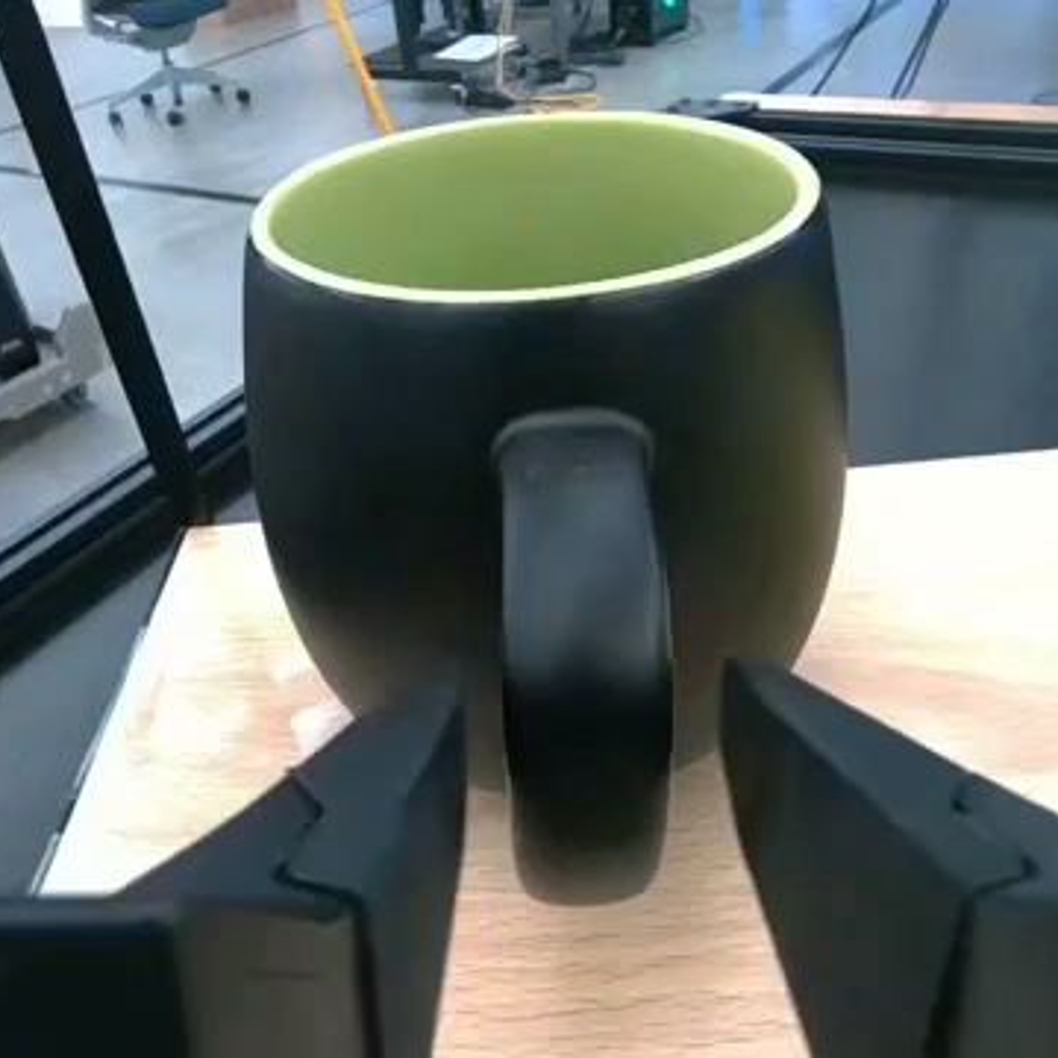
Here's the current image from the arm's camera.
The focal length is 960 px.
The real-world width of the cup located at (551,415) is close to 89 mm.
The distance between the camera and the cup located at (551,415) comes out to 114 mm.
